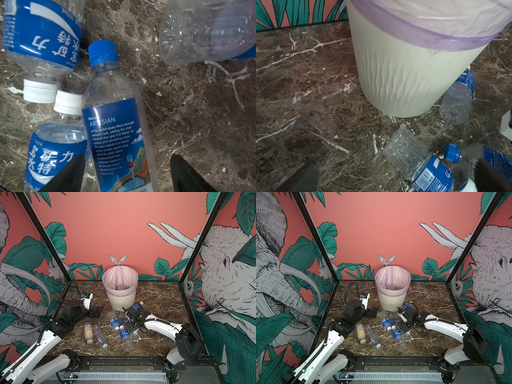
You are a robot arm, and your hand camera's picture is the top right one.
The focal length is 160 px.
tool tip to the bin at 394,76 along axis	0.159 meters.
